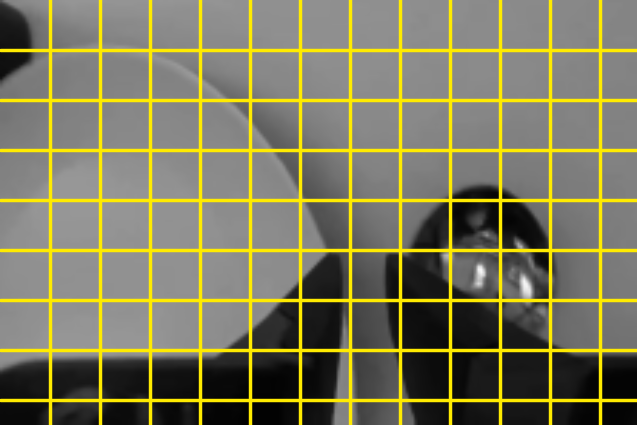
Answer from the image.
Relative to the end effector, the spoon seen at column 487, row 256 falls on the right.
